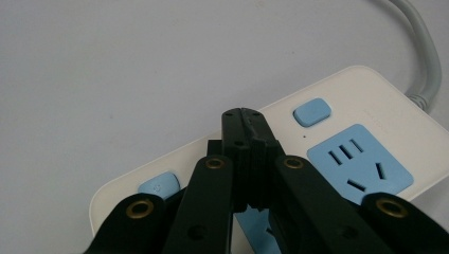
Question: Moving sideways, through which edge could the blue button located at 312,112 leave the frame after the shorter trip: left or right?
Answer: right

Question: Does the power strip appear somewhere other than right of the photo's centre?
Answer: no

